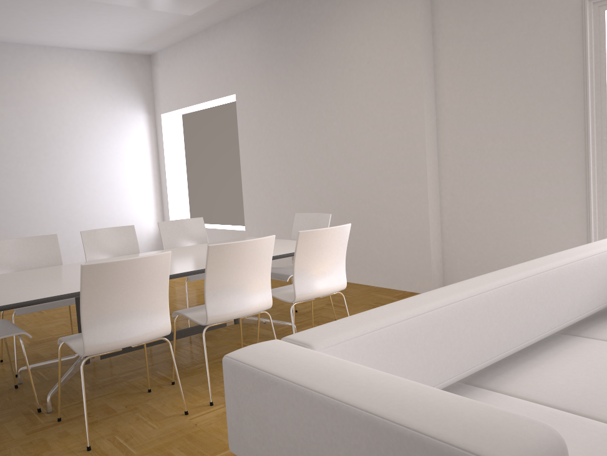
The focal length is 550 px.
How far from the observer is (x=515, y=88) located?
4810 mm

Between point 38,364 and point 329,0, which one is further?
point 329,0

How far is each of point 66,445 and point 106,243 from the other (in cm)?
223

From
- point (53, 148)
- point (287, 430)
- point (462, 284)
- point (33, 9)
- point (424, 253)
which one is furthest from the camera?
point (53, 148)

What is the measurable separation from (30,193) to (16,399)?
5.71 metres

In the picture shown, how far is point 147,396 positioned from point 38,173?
6262mm

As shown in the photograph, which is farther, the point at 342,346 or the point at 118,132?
the point at 118,132

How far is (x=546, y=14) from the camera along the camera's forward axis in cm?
453

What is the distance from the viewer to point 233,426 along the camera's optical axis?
140cm

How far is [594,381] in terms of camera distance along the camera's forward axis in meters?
1.89

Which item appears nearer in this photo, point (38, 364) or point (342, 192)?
point (38, 364)

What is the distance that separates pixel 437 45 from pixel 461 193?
4.78 ft

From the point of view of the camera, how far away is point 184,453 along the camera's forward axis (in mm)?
2653

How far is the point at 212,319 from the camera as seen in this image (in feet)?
10.5

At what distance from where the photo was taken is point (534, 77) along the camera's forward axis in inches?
184

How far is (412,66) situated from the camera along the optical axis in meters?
5.39

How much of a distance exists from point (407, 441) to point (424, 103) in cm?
477

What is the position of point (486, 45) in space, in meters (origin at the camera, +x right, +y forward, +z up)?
(1.65, 4.97, 1.64)

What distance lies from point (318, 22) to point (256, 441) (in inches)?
227

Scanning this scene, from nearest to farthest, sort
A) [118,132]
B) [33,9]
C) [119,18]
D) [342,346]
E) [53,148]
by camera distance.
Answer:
[342,346], [33,9], [119,18], [53,148], [118,132]

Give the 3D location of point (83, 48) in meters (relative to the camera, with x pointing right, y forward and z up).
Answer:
(-3.53, 8.77, 2.88)

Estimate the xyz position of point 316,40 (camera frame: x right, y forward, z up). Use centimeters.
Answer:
(15, 636, 217)

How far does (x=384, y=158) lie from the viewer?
5.79 metres
